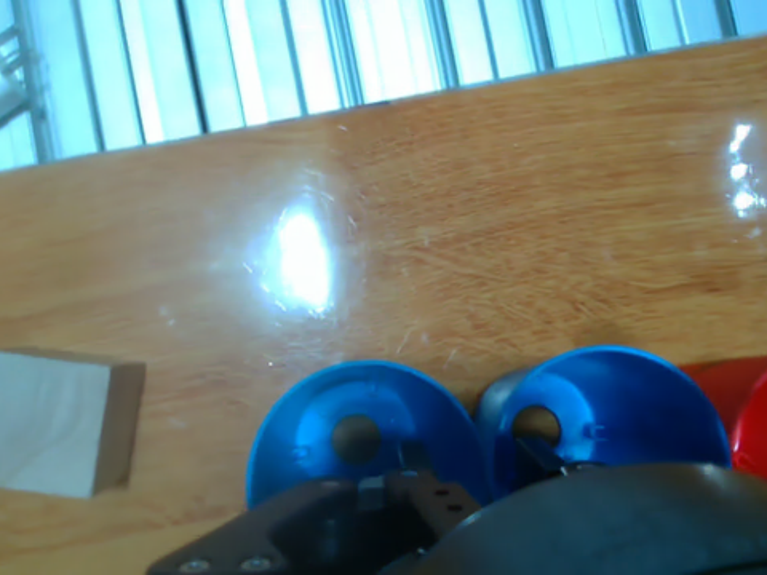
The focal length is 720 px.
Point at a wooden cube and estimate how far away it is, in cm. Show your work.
Pixel: (58, 400)
Opposite edges: (44, 492), (63, 354)
Apparent size = √((63 - 44)² + (492 - 354)²) = 139 px
Physical size ≈ 4.9 cm
Distance = focal length · physical size / apparent size = 720 · 4.9 / 139 = 25.4 cm
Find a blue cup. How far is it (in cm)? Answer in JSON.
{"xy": [625, 408], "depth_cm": 28.9}
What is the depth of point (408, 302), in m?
0.323
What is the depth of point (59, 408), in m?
0.262
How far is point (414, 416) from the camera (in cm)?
31.2
